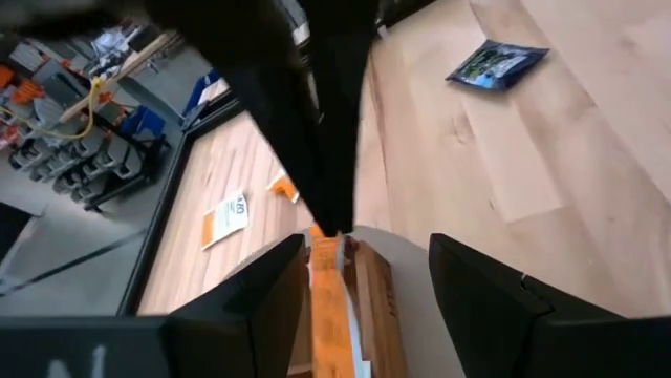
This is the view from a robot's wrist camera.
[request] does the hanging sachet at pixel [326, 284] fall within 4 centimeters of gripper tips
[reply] yes
